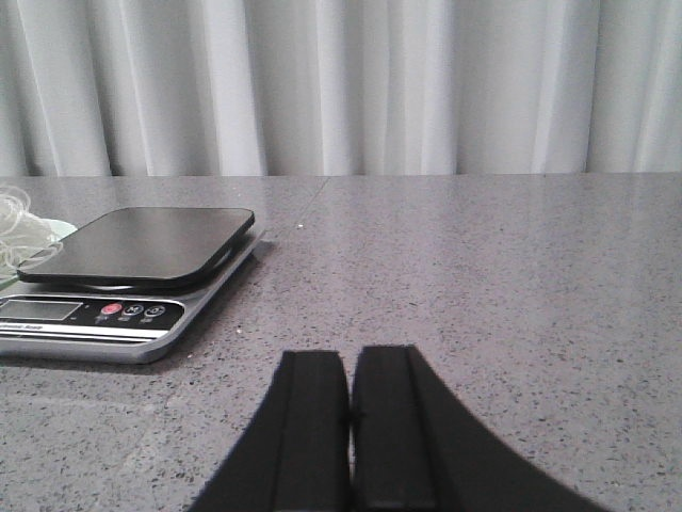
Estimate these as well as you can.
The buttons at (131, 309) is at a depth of 337 mm.
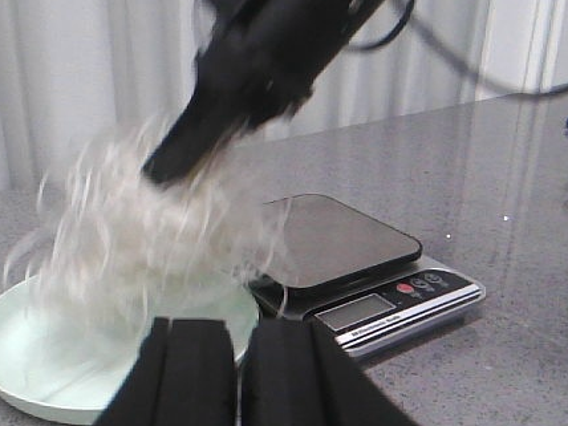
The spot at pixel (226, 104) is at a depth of 323 mm.
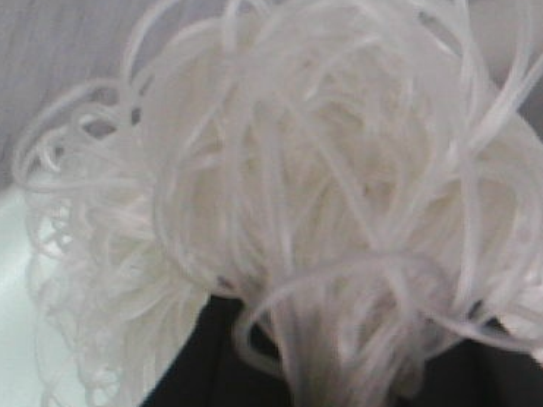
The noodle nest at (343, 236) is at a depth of 106 mm.
